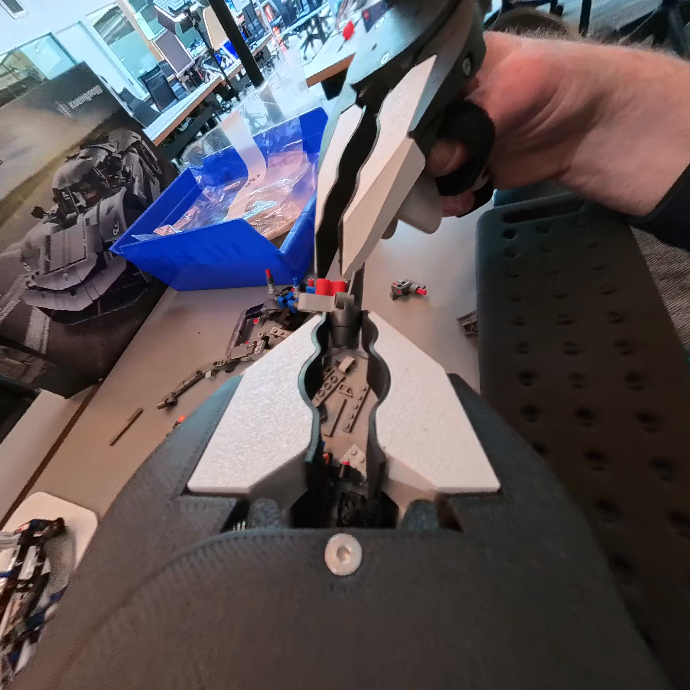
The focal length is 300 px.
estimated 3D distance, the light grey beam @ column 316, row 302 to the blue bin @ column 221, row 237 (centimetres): 22.8
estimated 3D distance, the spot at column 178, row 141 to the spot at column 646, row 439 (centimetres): 276.8
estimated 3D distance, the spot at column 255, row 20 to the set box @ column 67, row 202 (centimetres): 560.3
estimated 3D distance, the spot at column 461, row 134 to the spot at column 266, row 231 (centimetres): 26.7
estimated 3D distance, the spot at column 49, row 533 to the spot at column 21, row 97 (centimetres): 50.4
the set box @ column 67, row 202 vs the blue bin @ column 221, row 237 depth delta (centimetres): 9.1
